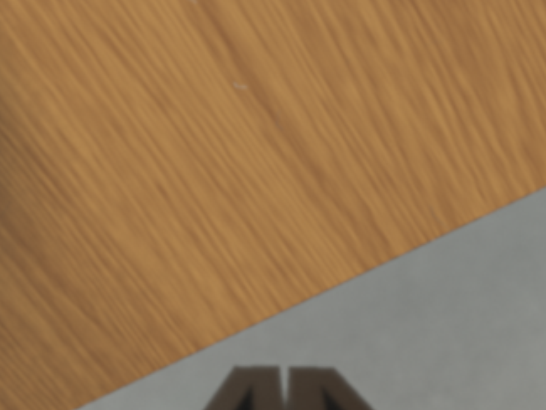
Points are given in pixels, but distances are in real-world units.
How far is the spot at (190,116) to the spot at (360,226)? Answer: approx. 0.059 metres
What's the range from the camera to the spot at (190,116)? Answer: approx. 0.347 metres
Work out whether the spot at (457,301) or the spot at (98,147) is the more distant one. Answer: the spot at (457,301)
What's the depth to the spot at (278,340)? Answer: approx. 1.366 metres
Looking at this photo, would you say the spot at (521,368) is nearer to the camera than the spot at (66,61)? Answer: no
